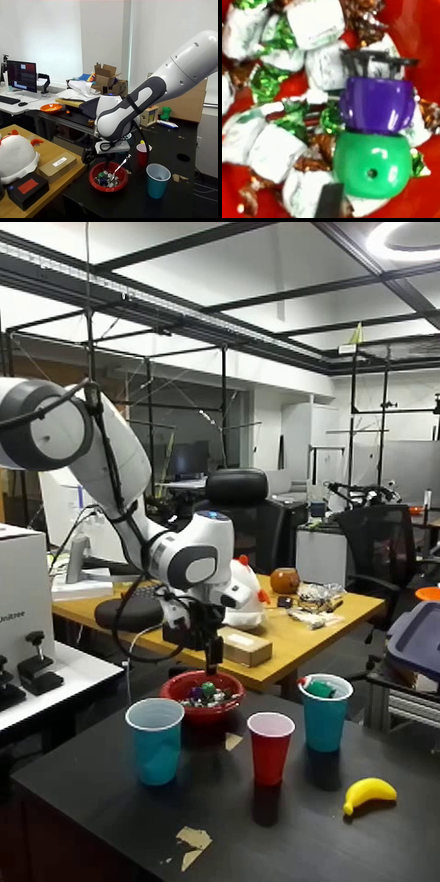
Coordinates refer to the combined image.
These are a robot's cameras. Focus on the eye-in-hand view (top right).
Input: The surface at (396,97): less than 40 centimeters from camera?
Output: Yep.
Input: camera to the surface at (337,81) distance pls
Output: I'd estimate 20.7 centimeters.
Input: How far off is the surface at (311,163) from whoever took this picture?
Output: It's roughly 20.5 centimeters from the lens.
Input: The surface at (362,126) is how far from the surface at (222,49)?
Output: Estimated: 6.3 centimeters.
